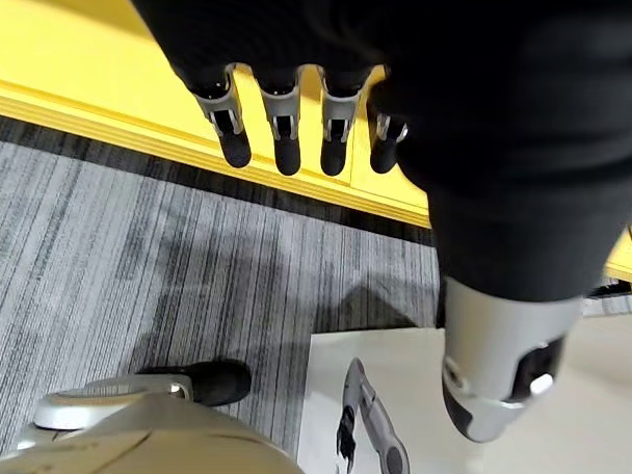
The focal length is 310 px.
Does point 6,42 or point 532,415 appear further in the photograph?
point 6,42

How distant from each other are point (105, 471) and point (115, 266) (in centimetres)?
44.4

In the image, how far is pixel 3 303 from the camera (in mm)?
459

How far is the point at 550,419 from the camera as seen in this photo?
18.4 centimetres

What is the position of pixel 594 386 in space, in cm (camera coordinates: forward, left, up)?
(16.8, -15.7, -8.4)

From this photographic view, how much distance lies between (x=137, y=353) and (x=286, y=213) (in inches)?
14.10

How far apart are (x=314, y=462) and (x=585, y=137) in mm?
557

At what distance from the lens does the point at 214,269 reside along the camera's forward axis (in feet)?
1.877

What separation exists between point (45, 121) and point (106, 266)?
0.230 m

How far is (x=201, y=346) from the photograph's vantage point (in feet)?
1.718

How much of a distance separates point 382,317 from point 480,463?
435 mm

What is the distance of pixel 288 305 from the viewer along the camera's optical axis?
0.596 m

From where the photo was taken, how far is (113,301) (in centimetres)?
50.4

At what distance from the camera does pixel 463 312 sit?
0.070 meters

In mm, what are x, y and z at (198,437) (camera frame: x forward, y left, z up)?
(180, 68, -116)

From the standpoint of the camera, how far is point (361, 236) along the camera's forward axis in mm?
704

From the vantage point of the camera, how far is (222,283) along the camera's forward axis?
1.868ft

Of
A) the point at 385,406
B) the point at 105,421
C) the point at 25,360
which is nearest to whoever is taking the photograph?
the point at 105,421

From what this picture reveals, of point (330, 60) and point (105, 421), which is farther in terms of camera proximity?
point (105, 421)

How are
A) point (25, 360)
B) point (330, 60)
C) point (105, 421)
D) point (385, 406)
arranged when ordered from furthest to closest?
point (25, 360) → point (385, 406) → point (105, 421) → point (330, 60)

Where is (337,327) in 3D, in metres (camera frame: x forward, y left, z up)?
(0.612, -0.043, -0.180)

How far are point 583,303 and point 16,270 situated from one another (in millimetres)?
652

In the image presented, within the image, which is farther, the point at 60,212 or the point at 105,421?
the point at 60,212
